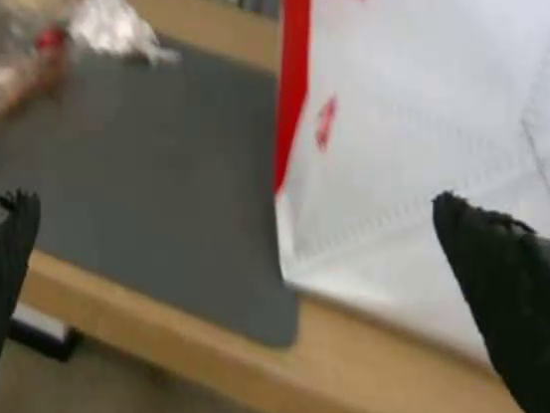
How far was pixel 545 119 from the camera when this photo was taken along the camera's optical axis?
0.814ft

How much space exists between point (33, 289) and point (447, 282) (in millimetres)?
231

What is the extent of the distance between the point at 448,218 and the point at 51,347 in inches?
50.83

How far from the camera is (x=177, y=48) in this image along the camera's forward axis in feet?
1.899

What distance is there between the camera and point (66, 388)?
3.820ft

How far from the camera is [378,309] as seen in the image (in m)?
0.295

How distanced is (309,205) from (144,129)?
179 mm

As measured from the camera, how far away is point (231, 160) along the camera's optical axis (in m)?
0.408

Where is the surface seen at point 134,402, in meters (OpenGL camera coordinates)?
(-0.364, -0.383, -1.211)

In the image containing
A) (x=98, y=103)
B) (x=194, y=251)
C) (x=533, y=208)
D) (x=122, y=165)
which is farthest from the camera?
(x=98, y=103)

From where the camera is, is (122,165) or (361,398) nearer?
(361,398)

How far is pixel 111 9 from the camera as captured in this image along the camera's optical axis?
0.501 m

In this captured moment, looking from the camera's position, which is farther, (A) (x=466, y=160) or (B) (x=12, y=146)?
(B) (x=12, y=146)

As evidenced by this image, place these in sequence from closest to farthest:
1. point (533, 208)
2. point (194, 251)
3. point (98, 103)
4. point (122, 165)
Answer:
point (533, 208)
point (194, 251)
point (122, 165)
point (98, 103)

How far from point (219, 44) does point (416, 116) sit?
440 millimetres

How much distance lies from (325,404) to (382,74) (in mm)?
132

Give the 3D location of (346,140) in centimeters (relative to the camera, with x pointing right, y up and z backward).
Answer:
(3.8, 2.7, -27.2)

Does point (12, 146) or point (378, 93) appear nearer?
point (378, 93)

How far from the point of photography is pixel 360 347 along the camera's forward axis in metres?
0.289

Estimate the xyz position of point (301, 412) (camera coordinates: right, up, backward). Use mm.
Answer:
(13, -83, -262)

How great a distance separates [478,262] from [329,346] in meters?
0.174

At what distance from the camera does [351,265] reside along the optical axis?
28.9 cm

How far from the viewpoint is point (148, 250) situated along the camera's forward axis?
28.9 cm
